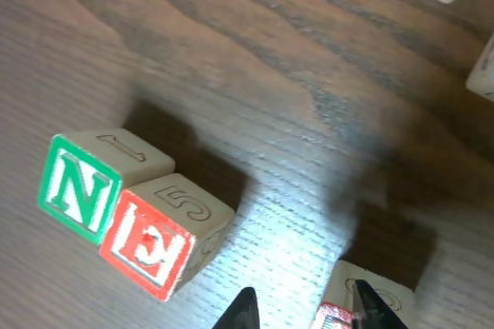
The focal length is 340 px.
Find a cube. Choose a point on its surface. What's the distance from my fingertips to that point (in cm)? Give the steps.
Where the fingertips would meet: at (294, 313), depth ≈ 9.5 cm
Cube: at (100, 161), depth ≈ 11.1 cm
Ahead = object depth - fingertip depth = 11.1 - 9.5 = 1.6 cm
Right of the fingertips ≈ -6.3 cm
Down from the fingertips ≈ -4.3 cm
Total distance = sqrt(ahead^2 + right^2 + down^2) = sqrt(1.6^2 + (-6.3)^2 + (-4.3)^2) = 7.8 cm
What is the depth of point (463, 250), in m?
0.115
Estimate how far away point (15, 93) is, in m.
0.151
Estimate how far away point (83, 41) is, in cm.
13.7
